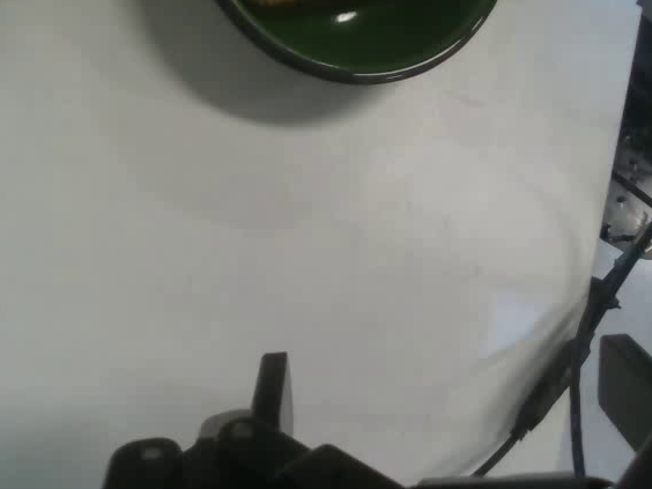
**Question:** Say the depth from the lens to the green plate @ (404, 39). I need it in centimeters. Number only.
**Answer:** 37.0

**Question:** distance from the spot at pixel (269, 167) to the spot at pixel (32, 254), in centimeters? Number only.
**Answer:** 12.6

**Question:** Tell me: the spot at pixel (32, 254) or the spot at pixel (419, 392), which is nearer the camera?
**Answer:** spot at pixel (32, 254)

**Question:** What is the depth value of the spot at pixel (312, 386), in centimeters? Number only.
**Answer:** 38.4

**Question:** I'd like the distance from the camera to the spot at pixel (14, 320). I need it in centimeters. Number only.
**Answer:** 34.0

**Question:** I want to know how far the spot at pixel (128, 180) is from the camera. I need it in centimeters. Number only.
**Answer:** 35.3

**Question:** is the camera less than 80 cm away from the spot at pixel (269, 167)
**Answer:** yes

